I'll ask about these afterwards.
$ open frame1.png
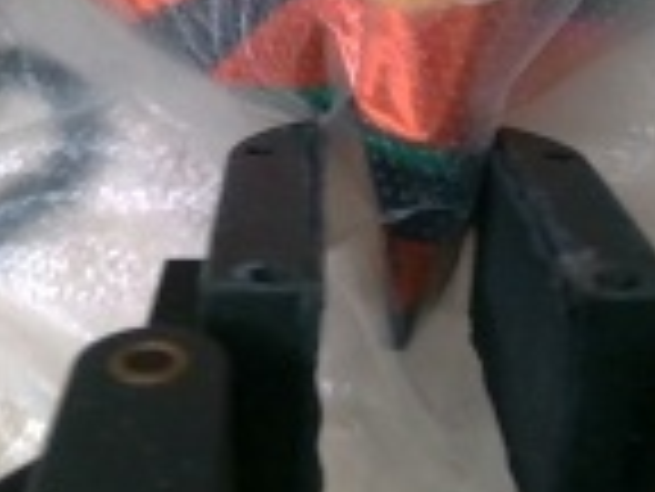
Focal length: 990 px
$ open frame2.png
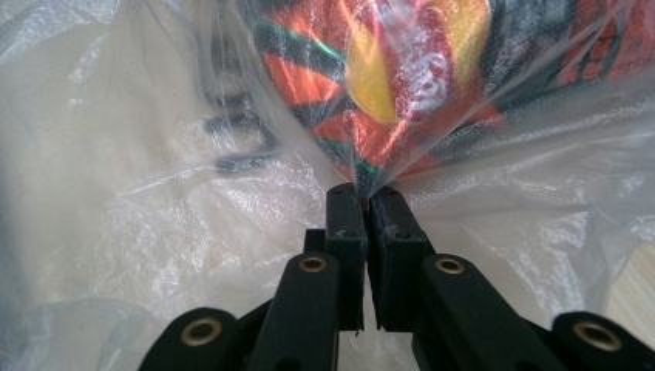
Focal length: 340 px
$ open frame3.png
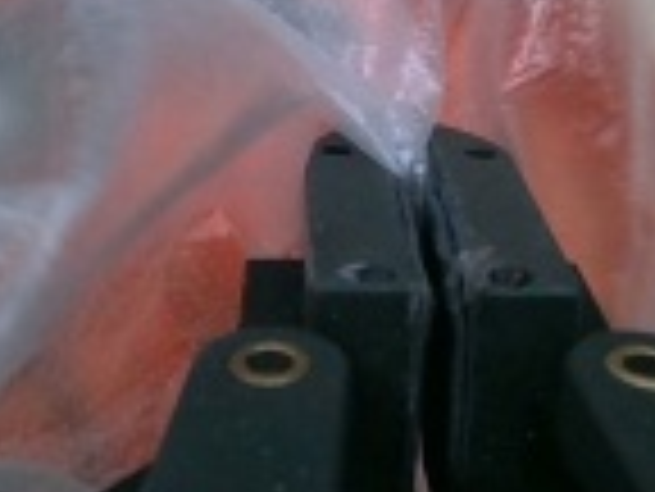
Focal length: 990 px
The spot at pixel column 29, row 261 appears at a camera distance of 13.8 centimeters.
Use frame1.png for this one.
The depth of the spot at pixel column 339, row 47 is 9.1 centimeters.
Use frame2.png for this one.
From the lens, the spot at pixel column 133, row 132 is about 15.3 centimeters away.
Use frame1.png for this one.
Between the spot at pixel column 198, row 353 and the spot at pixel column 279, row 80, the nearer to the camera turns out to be the spot at pixel column 198, row 353.
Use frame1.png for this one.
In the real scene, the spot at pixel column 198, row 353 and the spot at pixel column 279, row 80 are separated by 3.5 centimeters, point to point.
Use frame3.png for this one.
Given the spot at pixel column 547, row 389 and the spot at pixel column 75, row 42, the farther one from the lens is the spot at pixel column 75, row 42.
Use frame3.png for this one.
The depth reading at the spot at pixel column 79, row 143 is 14.6 centimeters.
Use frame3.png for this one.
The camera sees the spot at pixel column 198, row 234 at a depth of 13.5 centimeters.
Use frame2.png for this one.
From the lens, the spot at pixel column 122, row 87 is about 15.5 centimeters away.
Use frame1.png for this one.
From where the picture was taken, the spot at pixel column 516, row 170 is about 9.2 centimeters away.
